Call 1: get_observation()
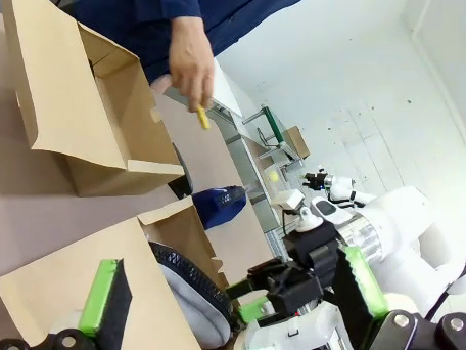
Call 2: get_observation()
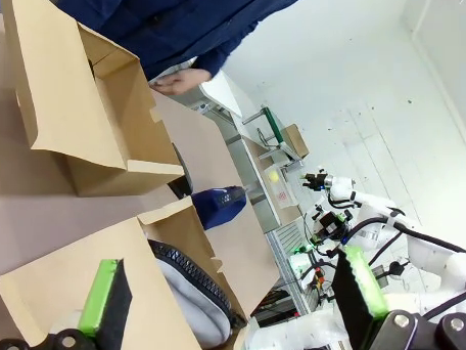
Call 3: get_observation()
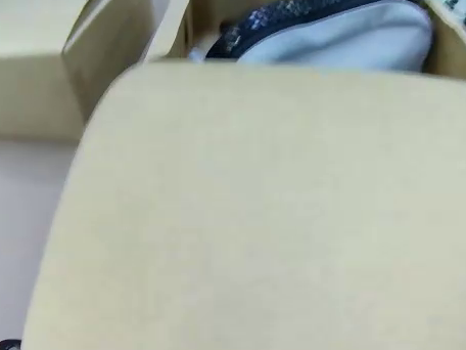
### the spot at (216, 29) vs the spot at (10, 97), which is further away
the spot at (216, 29)

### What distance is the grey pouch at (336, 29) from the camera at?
25.5 centimetres

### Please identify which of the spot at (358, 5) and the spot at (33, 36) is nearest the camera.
the spot at (33, 36)

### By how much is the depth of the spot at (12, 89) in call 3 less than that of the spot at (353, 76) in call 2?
309.4 centimetres

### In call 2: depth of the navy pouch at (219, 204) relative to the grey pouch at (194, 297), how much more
29.9 centimetres

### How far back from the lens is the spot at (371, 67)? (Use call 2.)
329.5 centimetres

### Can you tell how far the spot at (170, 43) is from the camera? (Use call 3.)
21.6 centimetres

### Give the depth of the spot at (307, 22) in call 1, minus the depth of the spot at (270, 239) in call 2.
66.3 centimetres

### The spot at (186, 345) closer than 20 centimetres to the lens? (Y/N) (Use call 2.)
N

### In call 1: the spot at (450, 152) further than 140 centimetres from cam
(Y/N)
Y

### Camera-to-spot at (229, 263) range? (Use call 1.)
84.9 centimetres

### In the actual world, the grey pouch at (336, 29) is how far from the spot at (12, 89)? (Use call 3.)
24.6 centimetres

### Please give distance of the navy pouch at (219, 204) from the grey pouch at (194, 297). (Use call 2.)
31.7 centimetres

